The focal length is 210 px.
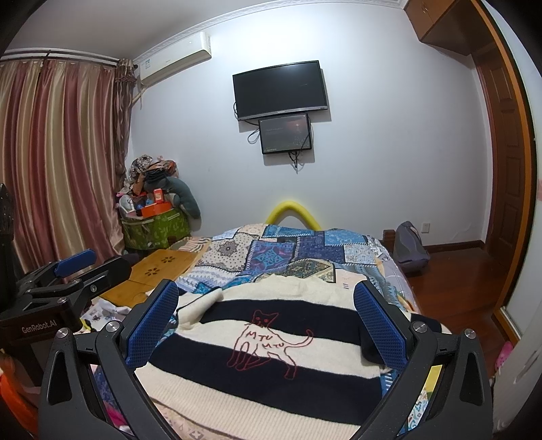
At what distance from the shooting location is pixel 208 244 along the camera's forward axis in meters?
1.044

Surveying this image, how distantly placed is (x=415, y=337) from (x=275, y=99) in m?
1.725

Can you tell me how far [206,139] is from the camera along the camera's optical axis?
5.752ft

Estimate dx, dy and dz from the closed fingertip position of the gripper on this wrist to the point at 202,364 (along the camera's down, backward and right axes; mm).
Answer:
(196, -151, -103)

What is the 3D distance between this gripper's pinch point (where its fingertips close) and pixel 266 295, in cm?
40.9

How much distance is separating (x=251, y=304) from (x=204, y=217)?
1.612m

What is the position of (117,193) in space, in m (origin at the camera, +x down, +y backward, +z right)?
(-0.316, -1.733, -1.493)

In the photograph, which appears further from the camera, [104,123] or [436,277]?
[104,123]

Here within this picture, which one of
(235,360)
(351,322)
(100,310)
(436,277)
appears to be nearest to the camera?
(235,360)

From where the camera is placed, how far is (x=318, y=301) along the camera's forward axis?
45.6 centimetres

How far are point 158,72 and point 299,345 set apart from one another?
245.4 cm

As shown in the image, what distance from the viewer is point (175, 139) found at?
182.5 cm

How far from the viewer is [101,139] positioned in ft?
4.920

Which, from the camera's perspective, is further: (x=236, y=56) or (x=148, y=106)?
(x=148, y=106)

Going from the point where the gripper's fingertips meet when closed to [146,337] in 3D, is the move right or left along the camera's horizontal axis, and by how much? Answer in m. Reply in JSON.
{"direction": "left", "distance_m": 0.057}

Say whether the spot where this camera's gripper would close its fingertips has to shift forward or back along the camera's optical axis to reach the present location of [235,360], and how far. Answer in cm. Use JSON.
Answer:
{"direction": "forward", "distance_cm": 16.5}

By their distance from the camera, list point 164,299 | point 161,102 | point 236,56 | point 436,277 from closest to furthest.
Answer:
point 164,299 → point 436,277 → point 236,56 → point 161,102

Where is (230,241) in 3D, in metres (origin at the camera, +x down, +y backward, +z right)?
(0.081, -0.996, -0.160)

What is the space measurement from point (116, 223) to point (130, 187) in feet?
1.313

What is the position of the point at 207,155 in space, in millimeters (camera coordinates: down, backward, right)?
(-634, -1795, -513)

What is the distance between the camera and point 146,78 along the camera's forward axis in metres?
1.584

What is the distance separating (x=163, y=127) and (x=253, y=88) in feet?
3.379

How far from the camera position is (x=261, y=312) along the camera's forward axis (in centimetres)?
45.2

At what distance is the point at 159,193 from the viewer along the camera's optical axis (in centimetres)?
166.6

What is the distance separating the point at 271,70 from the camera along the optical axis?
136.6cm

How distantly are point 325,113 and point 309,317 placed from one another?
154.3 cm

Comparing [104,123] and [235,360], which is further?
[104,123]
